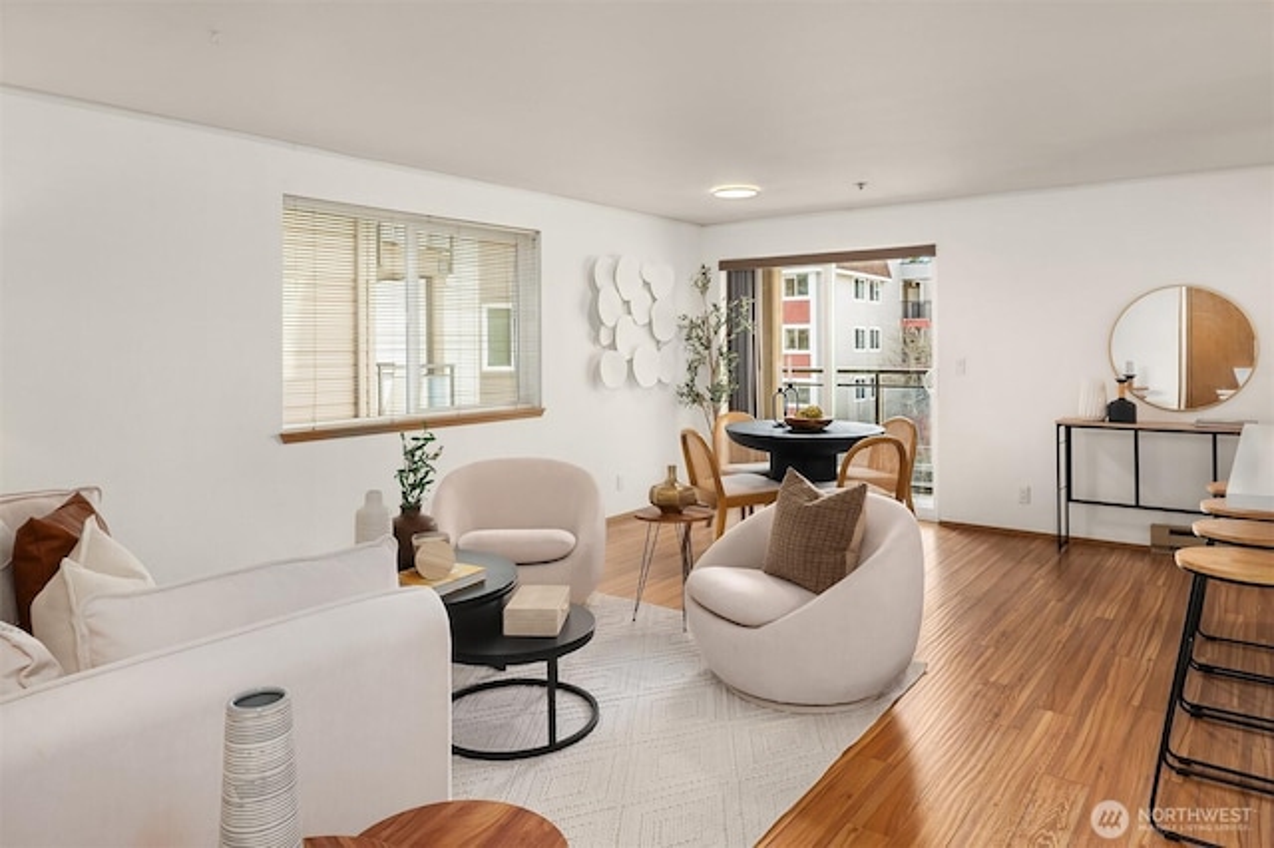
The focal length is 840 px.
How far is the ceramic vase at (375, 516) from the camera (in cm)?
303.5
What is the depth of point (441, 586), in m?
3.007
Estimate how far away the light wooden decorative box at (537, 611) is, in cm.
276.4
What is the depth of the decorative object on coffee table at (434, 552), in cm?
298.2
